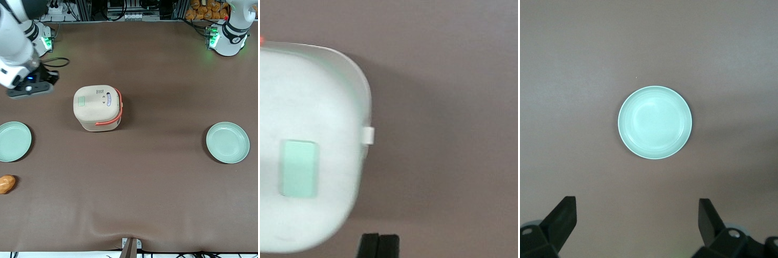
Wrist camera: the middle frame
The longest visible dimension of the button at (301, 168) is 1.7in.
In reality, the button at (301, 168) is 1.0in wide.
